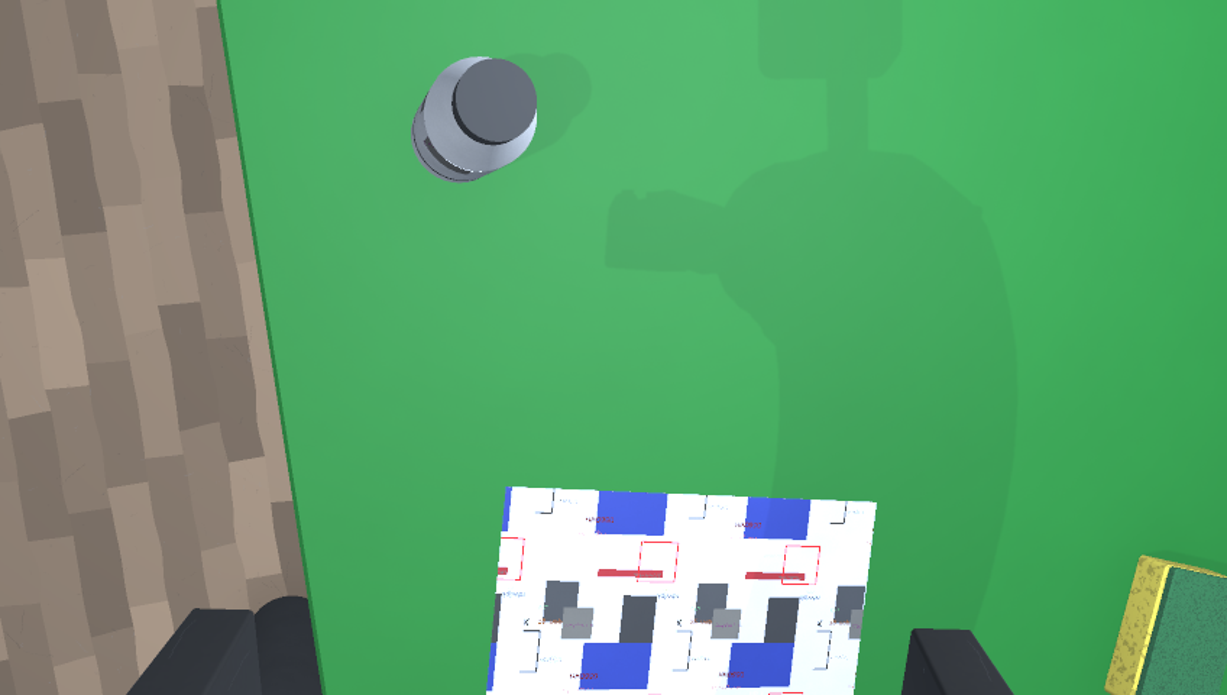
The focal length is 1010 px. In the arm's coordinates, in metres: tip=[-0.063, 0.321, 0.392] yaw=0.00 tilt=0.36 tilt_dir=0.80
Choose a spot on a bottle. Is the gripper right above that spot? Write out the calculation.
Bottle: pixel (475, 119)
Where the gripper would land: (390, 352)
Offset right in the image ~ 0.023 m
Offset up in the image ~ 0.097 m
Image right, in the arm's axes = (cos(yaw), sin(yaw)) = (cos(0.00), sin(0.00)) = (1.000, 0.000)
Image up, in the arm's axes = (-sin(yaw), cos(yaw)) = (0.000, 1.000)
Move = offset right * image right + offset up * image up = 0.023 * (1.000, 0.000) + 0.097 * (0.000, 1.000) = (0.023, 0.097) m
New position = tip + move = (-0.063, 0.321) + (0.023, 0.097) = (-0.040, 0.418) m
Length of the move = sqrt(0.023**2 + 0.097**2) = 0.100 m
Lined up (within 0.02 m)? 0.100 >= 0.02, so no
